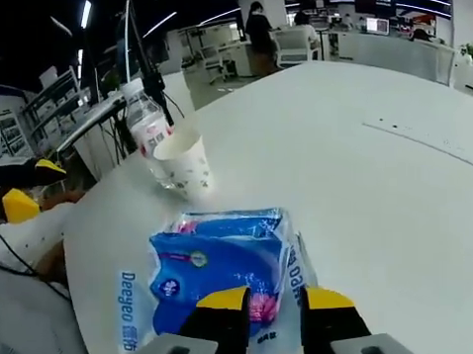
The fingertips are 54mm off the tabletop.
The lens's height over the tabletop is 183mm.
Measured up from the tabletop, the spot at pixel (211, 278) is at 19mm.
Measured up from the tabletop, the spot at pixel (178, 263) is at 23mm.
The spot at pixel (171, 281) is 18mm above the tabletop.
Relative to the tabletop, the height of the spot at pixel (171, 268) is 22mm.
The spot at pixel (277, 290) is 22mm above the tabletop.
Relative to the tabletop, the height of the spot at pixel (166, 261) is 26mm.
